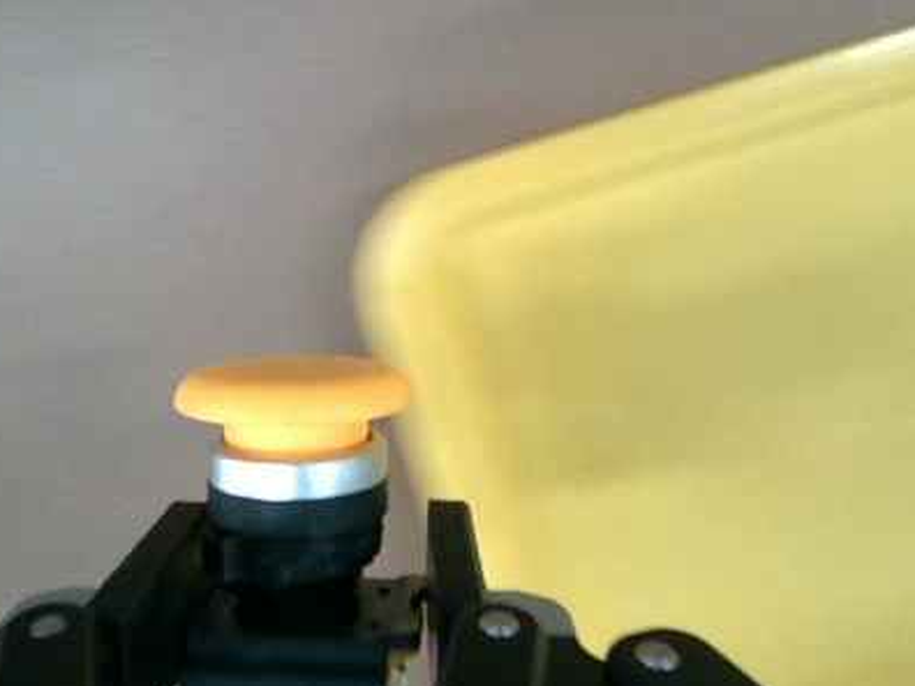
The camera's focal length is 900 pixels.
With the camera unmoved, the horizontal direction the yellow button must move in to be centred is right.
Since the yellow tray at pixel <754, 345> won't move, the yellow button must go to the right in the image to meet it.
toward the yellow tray at pixel <754, 345>, the camera-relative depth direction for the yellow button: farther
